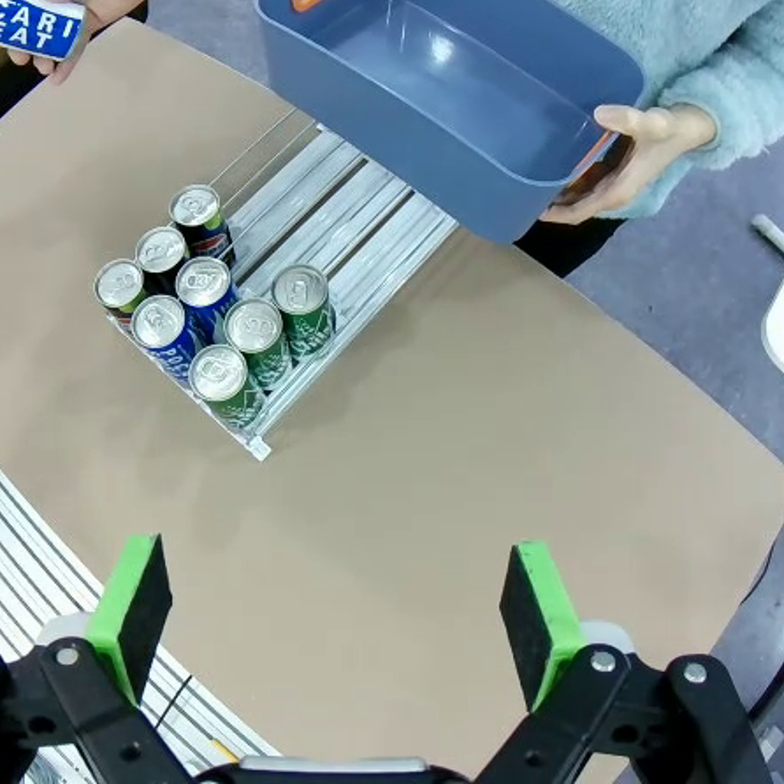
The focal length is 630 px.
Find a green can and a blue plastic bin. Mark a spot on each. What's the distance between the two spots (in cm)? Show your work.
Green can: pixel (301, 292), depth ~ 55.9 cm
Blue plastic bin: pixel (442, 67), depth ~ 53.3 cm
Difference in the image plane ~ 24.9 cm
Depth difference = 55.9 - 53.3 = 2.6 cm
Distance = sqrt(difference in the image plane**2 + depth difference**2) = sqrt(24.9**2 + 2.6**2) = 25.0 cm
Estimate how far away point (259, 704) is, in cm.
58.0
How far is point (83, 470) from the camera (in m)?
0.667
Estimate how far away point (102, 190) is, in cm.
77.9
